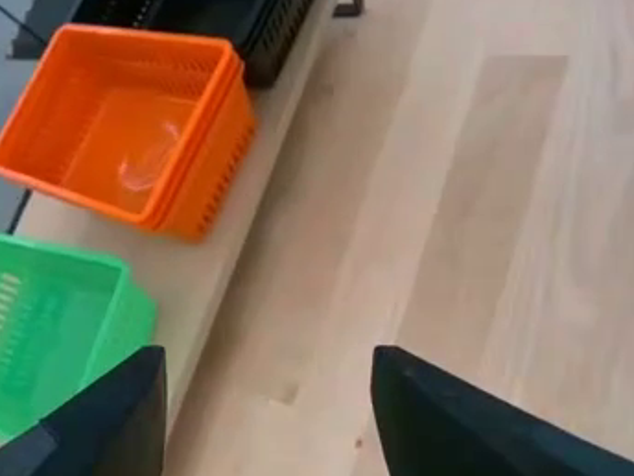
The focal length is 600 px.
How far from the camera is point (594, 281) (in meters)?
0.34

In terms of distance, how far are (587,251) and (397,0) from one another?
229 millimetres

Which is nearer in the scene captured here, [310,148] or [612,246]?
[612,246]

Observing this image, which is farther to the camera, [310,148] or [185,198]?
[310,148]

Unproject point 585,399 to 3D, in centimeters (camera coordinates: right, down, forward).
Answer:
(12.9, 8.0, 31.3)

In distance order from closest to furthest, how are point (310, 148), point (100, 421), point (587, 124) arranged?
point (100, 421) → point (587, 124) → point (310, 148)

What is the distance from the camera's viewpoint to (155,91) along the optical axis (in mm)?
406

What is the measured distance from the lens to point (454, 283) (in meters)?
0.36

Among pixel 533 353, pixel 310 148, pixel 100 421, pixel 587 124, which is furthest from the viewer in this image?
pixel 310 148

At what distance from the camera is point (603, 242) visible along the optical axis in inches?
13.44

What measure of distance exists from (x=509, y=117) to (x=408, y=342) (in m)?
0.15

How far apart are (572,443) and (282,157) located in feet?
1.24

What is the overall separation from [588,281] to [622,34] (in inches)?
6.05

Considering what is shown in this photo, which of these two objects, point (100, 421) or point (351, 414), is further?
point (351, 414)

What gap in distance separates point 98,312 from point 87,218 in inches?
3.12

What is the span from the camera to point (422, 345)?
34.9cm

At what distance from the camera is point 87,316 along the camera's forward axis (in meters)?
0.38

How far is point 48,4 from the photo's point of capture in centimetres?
233.9

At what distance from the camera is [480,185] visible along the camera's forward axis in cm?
37.8

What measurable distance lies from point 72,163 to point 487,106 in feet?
0.93

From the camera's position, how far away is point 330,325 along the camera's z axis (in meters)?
0.37

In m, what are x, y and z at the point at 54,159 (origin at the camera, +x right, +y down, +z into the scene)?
(-0.187, -0.057, 0.404)

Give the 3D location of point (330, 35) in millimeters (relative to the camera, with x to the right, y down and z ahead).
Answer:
(8, -152, 466)
